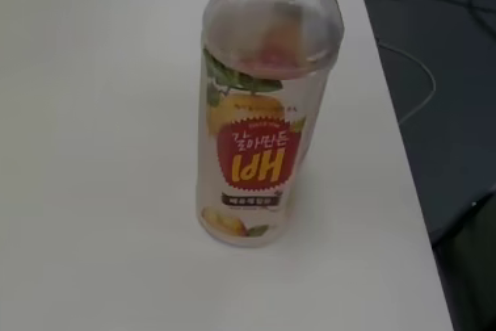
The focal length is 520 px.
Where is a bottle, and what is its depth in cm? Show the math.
Location: (269, 42)
Opposite edges: (202, 36), (327, 75)
Size in pixels = √((327 − 202)² + (75 − 36)²) = 131 px
Physical size ≈ 6.2 cm
Depth = focal length × physical size / size in pixels = 520 × 6.2 / 131 = 24.6 cm
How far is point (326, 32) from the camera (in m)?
0.23
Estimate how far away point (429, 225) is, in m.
1.38
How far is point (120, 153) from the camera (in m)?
0.40
